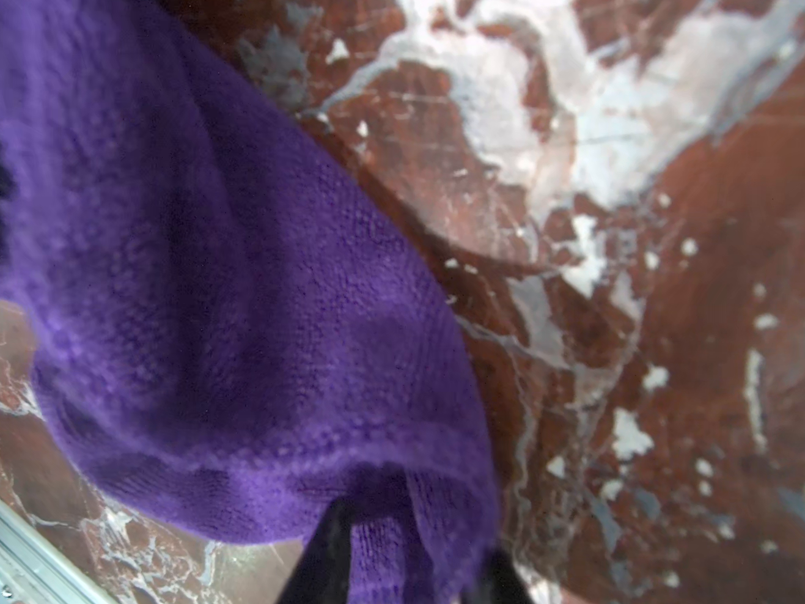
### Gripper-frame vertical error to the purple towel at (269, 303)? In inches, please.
up: 1.9 in

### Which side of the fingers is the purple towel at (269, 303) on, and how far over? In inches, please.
left: 0.9 in

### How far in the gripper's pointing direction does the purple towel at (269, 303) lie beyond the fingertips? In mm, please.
8 mm

